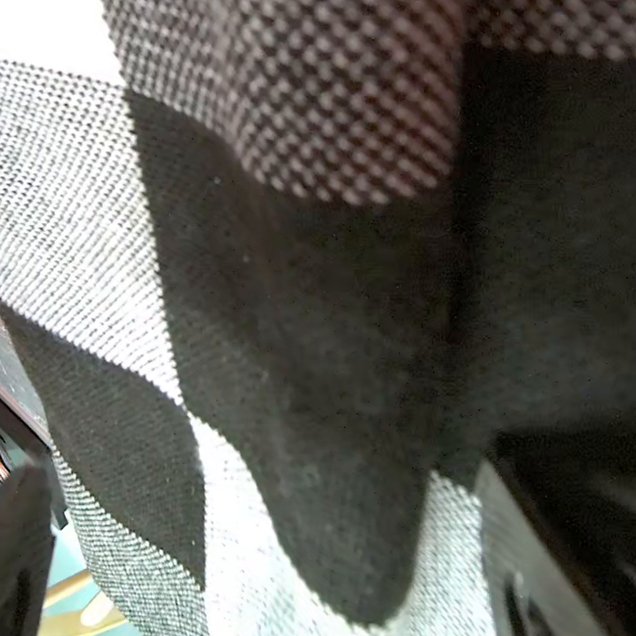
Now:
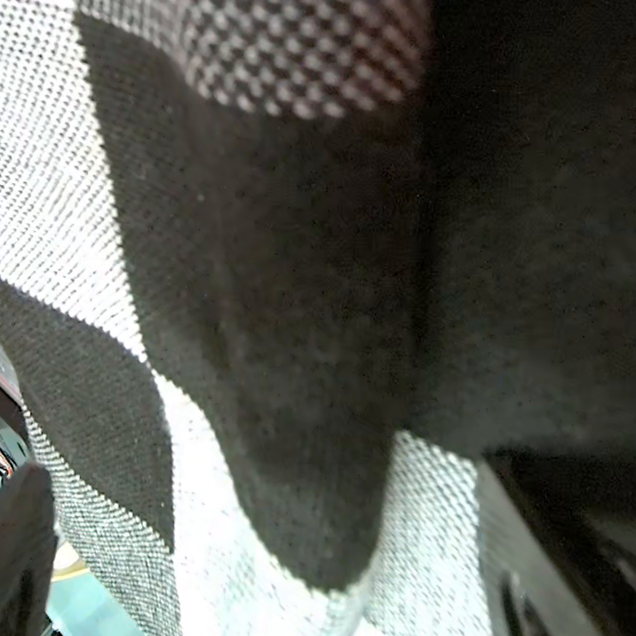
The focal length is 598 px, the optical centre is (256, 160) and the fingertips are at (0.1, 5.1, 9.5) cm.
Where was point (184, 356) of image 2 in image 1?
[222, 401]
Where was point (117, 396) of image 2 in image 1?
[149, 437]
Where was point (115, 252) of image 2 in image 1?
[156, 303]
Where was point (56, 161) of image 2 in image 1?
[99, 218]
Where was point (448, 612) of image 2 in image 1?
out of view
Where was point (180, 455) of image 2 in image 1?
[214, 493]
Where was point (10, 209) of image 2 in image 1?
[51, 260]
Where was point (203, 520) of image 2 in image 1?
[237, 557]
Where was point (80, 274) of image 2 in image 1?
[118, 321]
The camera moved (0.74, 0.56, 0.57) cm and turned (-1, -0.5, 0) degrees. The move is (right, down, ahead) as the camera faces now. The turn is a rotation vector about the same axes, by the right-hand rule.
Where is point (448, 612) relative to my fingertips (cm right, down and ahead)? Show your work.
In image 1: out of view, so can't triangulate
Depth ≈ 11.7 cm
Right of the camera ≈ 3.8 cm
Down from the camera ≈ 8.3 cm
Offset = (right, down, depth) - fingertips = (3.8, 8.3, 11.7) - (0.1, 5.1, 9.5) = (3.7, 3.2, 2.2) cm
Between the fingers? no
